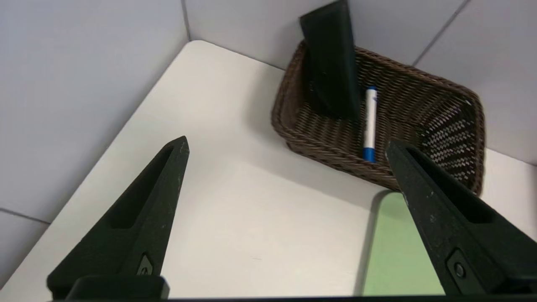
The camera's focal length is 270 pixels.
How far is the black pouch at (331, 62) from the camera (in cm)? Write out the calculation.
Actual span ≈ 6.5 cm
Endpoints: (310, 65), (355, 59)
Apparent span = √((355 − 310)² + (65 − 59)²) = 45 px
Depth = focal length × actual span ÷ apparent span = 270 × 6.5 ÷ 45 = 39.0 cm
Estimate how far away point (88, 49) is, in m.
0.33
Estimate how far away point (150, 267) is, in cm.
8.0
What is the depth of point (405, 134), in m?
0.49
